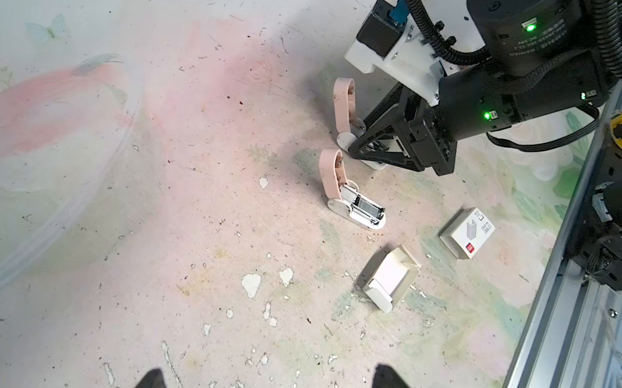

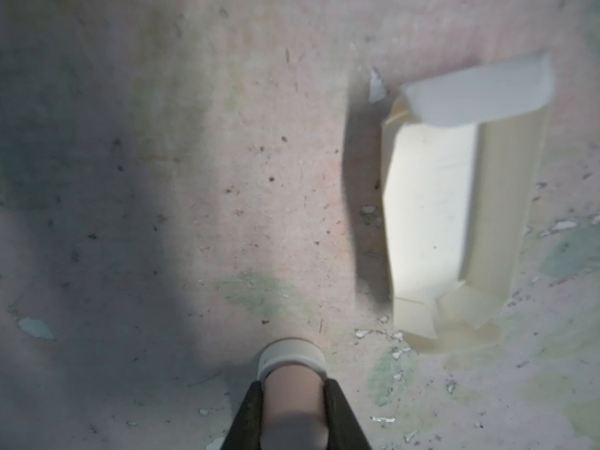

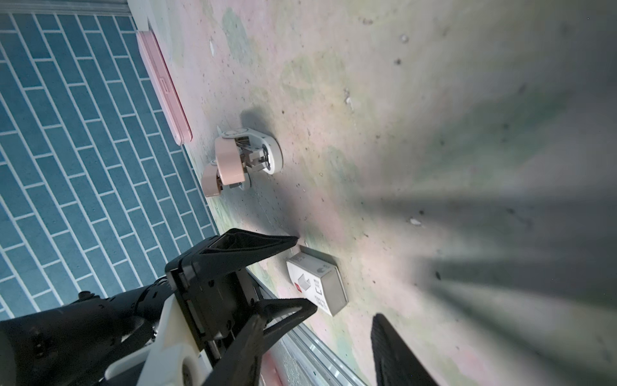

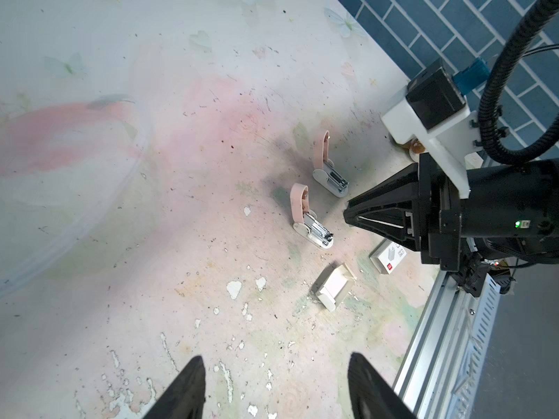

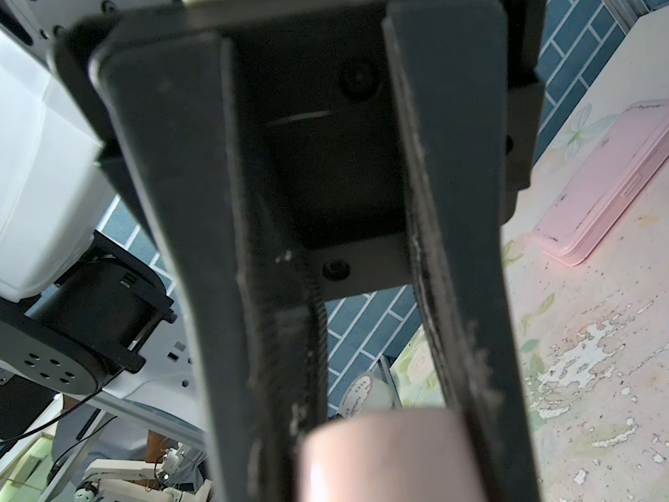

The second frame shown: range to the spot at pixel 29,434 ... 4.3 in
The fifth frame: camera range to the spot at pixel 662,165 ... 14.9 in
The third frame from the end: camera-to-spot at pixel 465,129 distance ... 2.6 in
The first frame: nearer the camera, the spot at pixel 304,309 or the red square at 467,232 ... the spot at pixel 304,309
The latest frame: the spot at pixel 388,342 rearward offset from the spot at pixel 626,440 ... 19.3 in
